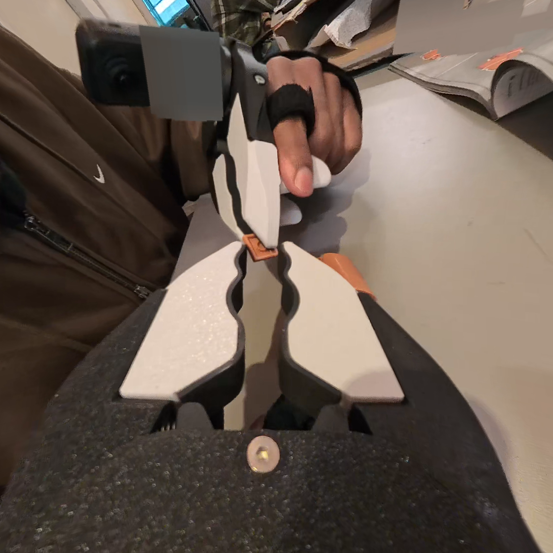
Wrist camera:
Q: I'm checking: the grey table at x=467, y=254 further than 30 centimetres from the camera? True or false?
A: False
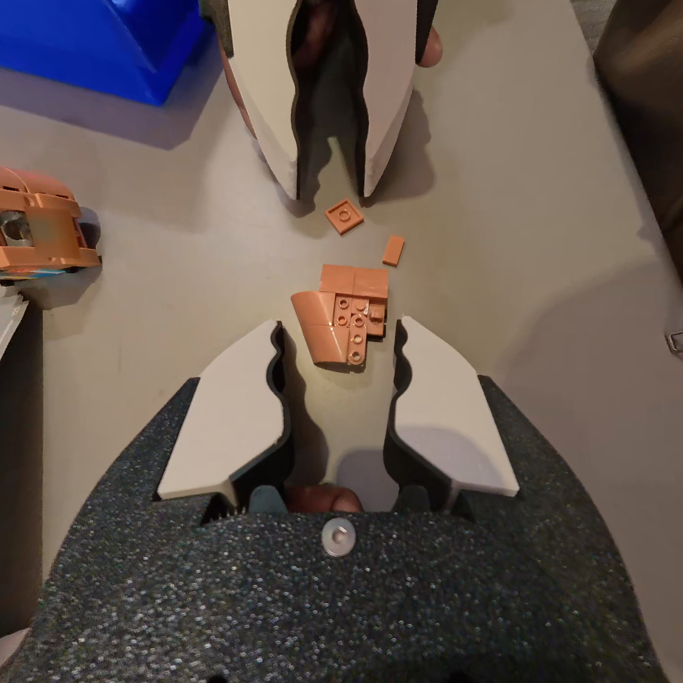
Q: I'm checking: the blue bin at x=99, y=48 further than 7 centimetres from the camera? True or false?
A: True
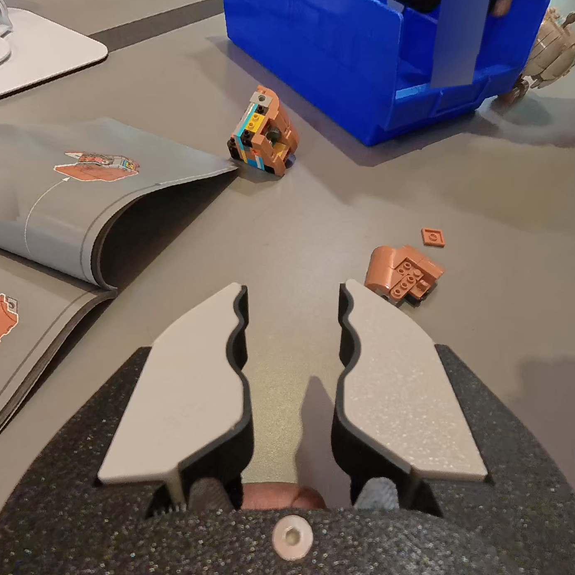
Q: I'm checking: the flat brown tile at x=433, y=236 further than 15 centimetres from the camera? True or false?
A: True
